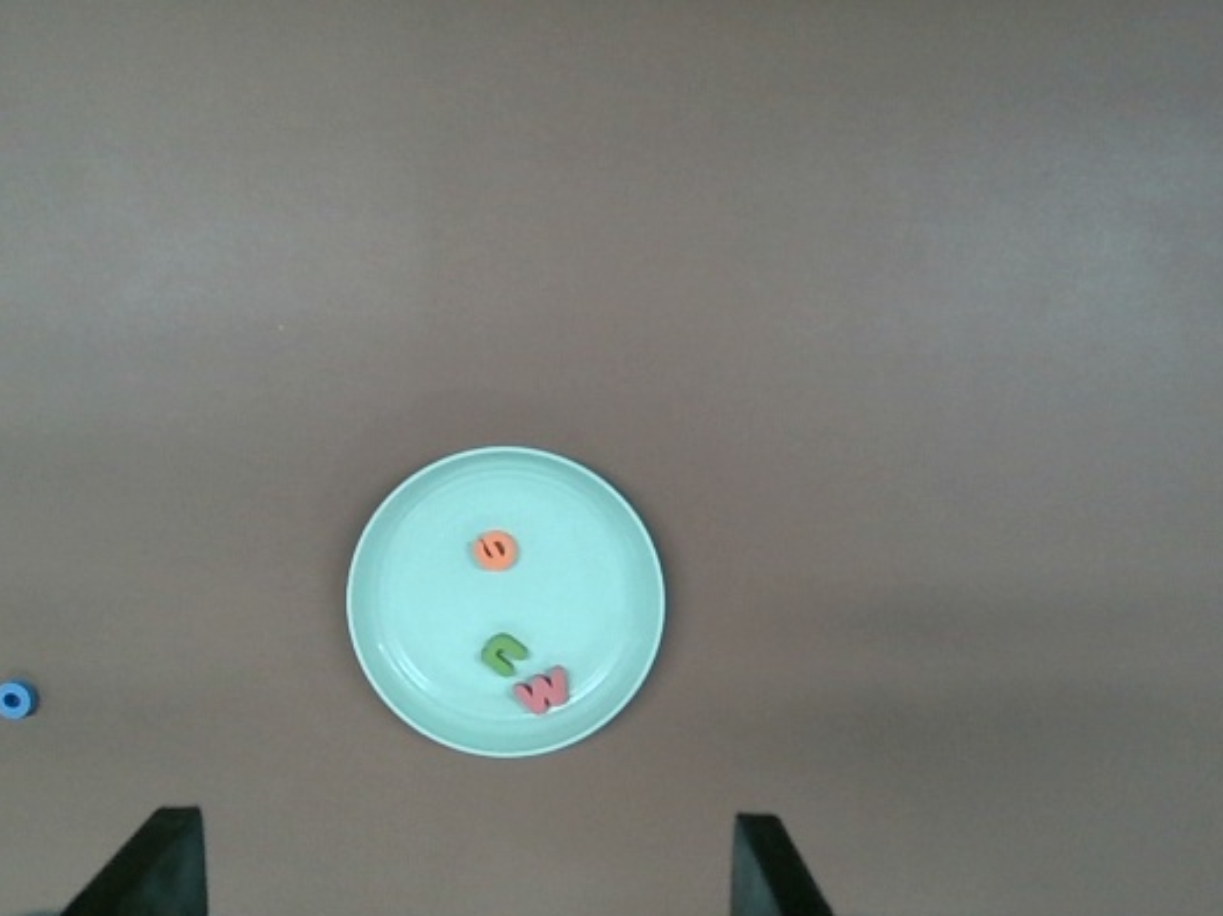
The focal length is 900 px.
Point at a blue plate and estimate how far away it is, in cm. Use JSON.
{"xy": [580, 596], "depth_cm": 57.8}
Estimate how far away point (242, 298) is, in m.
0.568
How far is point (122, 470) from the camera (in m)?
0.585
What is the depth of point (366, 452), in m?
0.578
